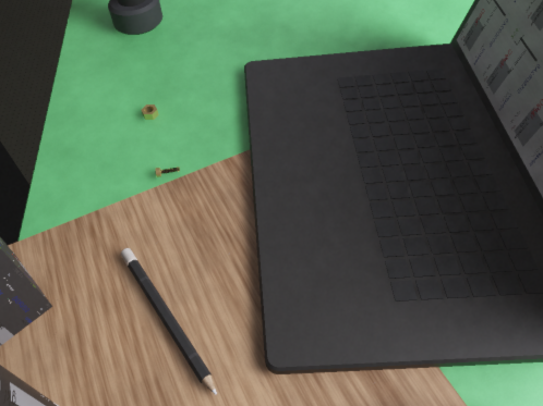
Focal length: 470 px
(1) Compute the norm of the vector from the laptop at (478,161) to the pencil at (169,320). Give it in metres. Roughly is fine. Just the number.
Solution: 0.31
(2) Would you say the pencil at (169,320) is behind the laptop at (478,161), depth-wise, from the camera's view? Yes or no?
Solution: no
(3) Distance of the point at (292,342) from the lens, in metres? Roughly is fine. Just the number.
Solution: 0.35
(4) Could you figure out which of the point at (146,137) and the point at (8,34) is farther away?
Solution: point at (8,34)
(5) Camera-to-point at (183,211) range, in metres? Roughly is fine. Just the number.
Solution: 0.43
(6) What depth does the camera see the point at (23,193) at, in metres? Roughly is fine. Just the number.
Solution: 1.19
(7) How much farther from the viewer is the point at (466,19) than the point at (129,267), in metres? Roughly is fine. Just the number.
Solution: 0.14
(8) What's the distance between the point at (146,137) and the point at (8,34), in metres? Roughly is fine. Just the number.
Solution: 1.81
